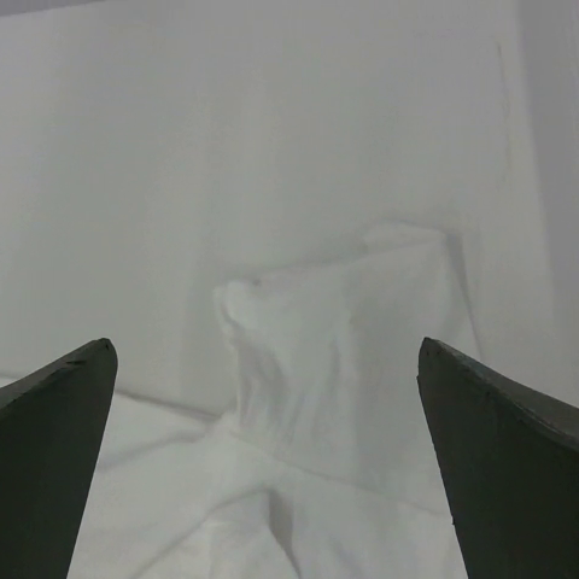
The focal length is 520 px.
**Question:** Is the fabric located at (327,325) leftward or rightward of the gripper?
**Answer:** right

